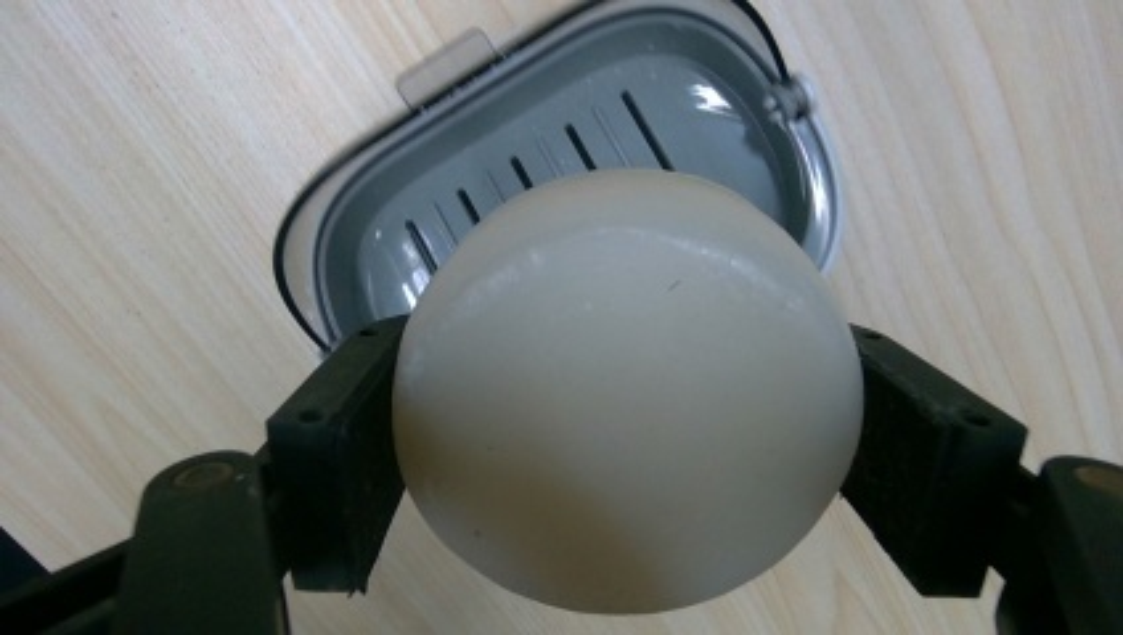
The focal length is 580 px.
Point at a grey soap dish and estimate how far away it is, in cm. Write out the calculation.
Pixel: (650, 85)
Edges: (297, 203), (814, 117)
Size in the image = sqrt((814 - 297)**2 + (203 - 117)**2) = 524 px
Physical size ~ 15.9 cm
Depth = focal length * physical size / size in the image = 580 * 15.9 / 524 = 17.6 cm
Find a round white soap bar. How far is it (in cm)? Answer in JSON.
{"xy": [629, 379], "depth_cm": 7.1}
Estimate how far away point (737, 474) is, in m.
0.076
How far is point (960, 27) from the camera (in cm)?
16.8
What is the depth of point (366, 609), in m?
0.226
